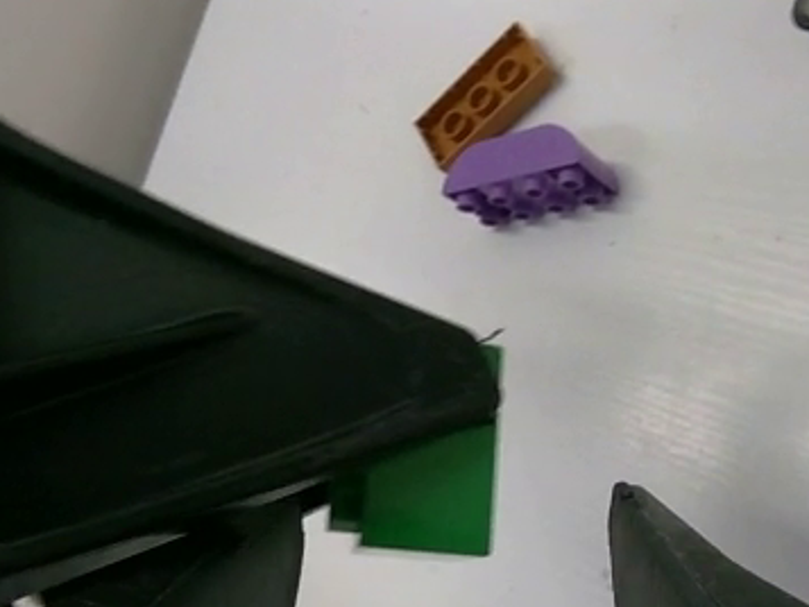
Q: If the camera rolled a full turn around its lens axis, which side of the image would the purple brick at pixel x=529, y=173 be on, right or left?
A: right
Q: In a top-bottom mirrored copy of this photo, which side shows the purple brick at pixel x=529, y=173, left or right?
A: right
